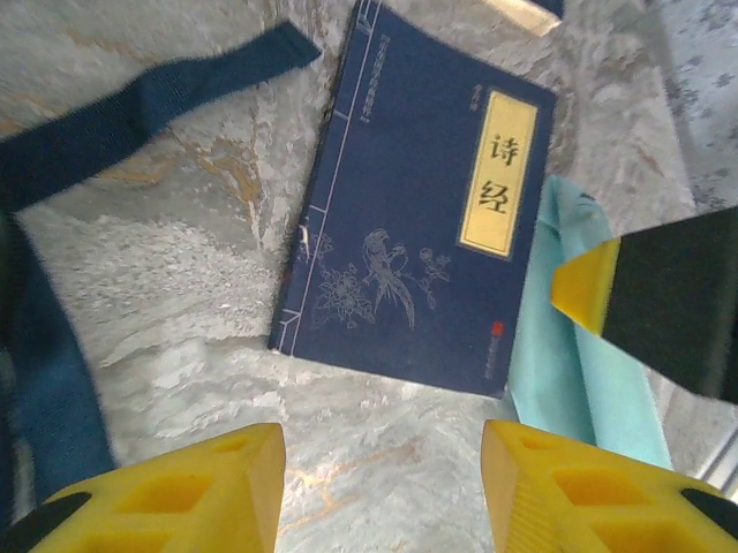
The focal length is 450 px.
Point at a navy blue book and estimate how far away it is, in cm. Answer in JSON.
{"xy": [406, 271], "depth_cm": 23.2}
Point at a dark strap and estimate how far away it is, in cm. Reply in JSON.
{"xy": [52, 409], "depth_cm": 13.6}
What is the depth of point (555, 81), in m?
0.319
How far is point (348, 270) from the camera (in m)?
0.217
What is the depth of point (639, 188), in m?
0.368
